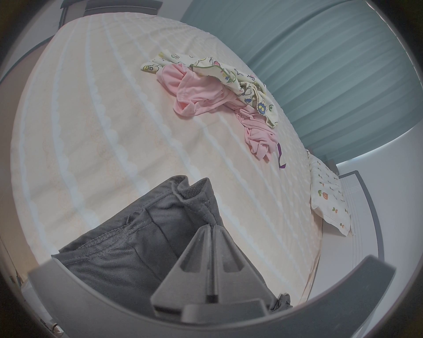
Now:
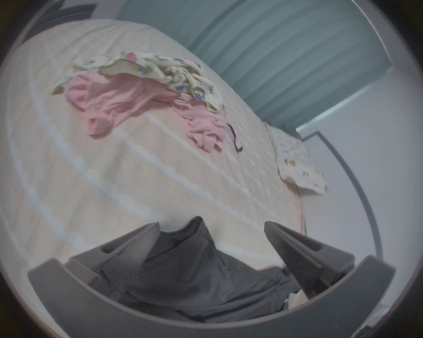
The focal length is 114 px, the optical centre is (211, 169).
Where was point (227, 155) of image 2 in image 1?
[271, 168]
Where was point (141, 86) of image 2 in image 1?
[221, 91]
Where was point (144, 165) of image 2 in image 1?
[212, 151]
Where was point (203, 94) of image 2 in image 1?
[264, 109]
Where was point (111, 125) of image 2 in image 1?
[193, 113]
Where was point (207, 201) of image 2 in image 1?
[250, 198]
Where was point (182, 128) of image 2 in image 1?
[242, 134]
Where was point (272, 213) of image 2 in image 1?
[295, 235]
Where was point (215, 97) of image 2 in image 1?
[272, 115]
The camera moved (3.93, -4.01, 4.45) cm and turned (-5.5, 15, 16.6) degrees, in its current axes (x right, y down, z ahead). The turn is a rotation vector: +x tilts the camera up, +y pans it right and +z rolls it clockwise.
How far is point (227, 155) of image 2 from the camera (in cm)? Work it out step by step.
Same point in image 1: (271, 168)
Lens distortion: too large to triangulate
Depth by eye ≈ 32.5 cm
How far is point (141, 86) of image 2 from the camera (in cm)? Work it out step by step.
Same point in image 1: (221, 91)
Lens distortion: too large to triangulate
Depth by eye ≈ 15.8 cm
